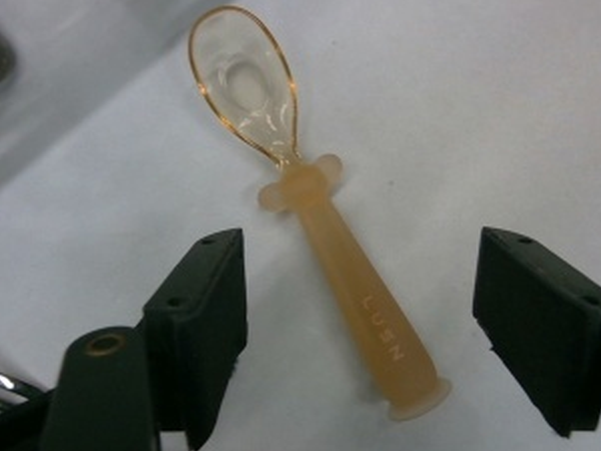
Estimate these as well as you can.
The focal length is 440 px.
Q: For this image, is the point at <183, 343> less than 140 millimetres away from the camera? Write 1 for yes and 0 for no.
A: 1
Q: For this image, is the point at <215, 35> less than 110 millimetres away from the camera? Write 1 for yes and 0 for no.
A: 0
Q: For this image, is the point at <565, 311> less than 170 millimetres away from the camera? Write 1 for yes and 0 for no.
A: 1
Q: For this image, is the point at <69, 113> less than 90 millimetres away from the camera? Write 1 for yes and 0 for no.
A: 0
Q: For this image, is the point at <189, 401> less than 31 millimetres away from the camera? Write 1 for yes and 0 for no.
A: 0
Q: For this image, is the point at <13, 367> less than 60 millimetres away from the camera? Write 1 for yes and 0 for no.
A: 0
